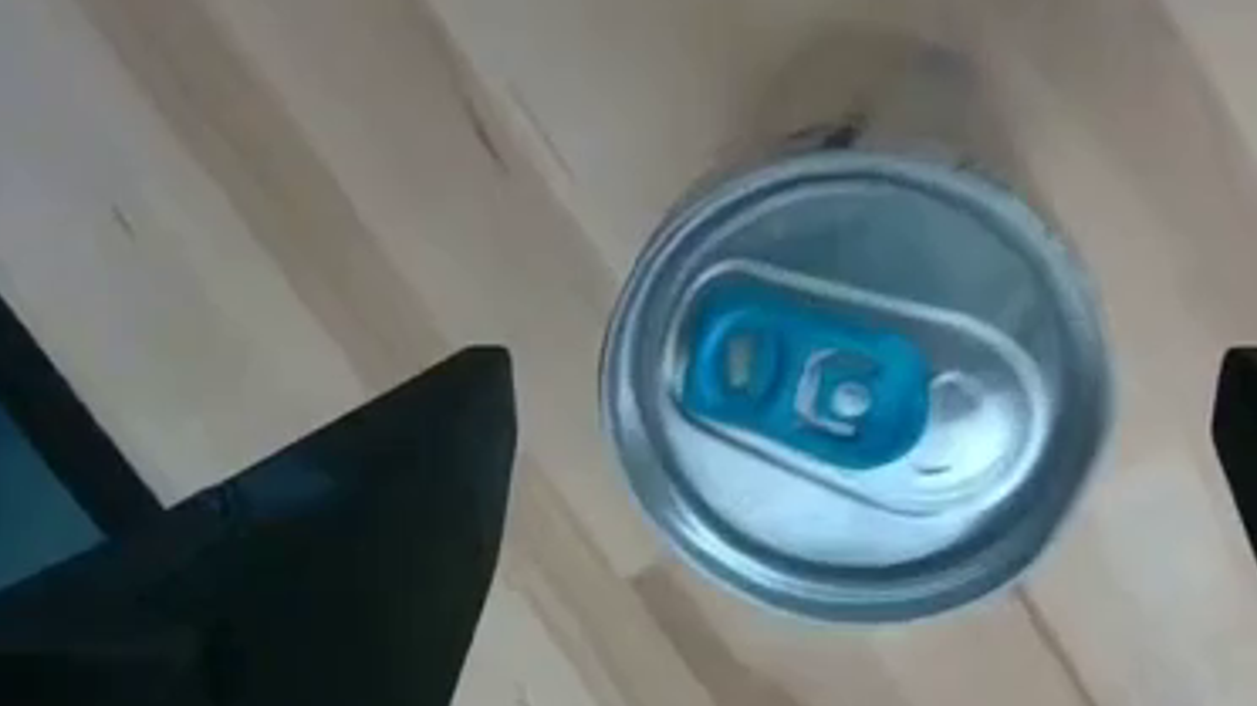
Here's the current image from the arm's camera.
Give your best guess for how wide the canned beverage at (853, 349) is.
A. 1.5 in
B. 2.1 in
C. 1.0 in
B.
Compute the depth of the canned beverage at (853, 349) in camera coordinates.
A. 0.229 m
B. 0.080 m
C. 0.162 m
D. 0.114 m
D.
